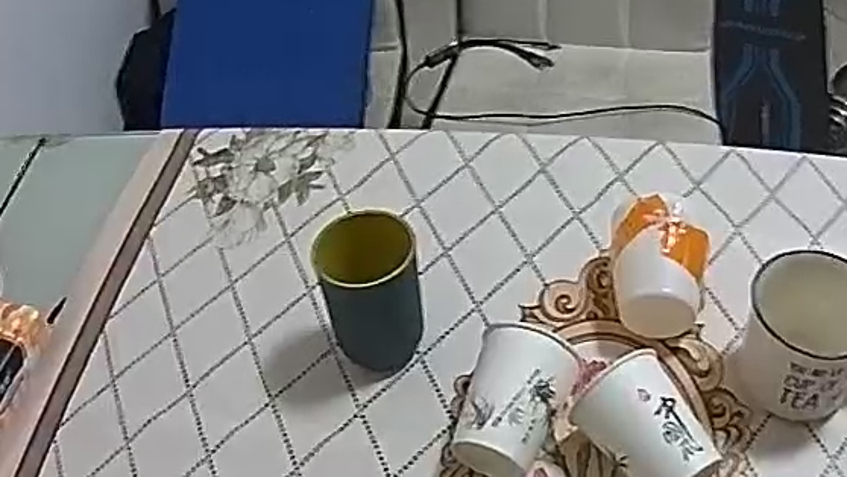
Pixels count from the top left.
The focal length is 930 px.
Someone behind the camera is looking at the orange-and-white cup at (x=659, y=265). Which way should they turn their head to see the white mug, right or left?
right

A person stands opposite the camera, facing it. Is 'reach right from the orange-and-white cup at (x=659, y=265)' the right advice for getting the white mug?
no

